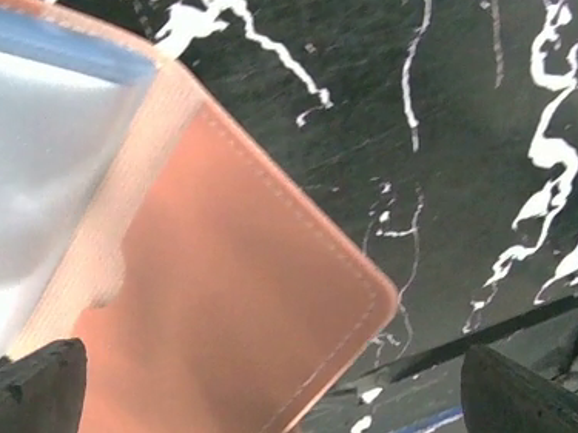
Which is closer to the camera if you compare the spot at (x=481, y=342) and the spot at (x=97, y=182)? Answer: The spot at (x=97, y=182)
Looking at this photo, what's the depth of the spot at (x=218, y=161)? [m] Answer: 0.143 metres
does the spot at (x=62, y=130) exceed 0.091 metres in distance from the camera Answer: Yes
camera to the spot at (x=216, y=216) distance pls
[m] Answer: 0.144 metres
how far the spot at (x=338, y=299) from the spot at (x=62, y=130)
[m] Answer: 0.067 metres
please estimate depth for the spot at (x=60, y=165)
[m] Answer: 0.145 metres
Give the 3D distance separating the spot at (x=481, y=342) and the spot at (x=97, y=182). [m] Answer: 0.232 metres
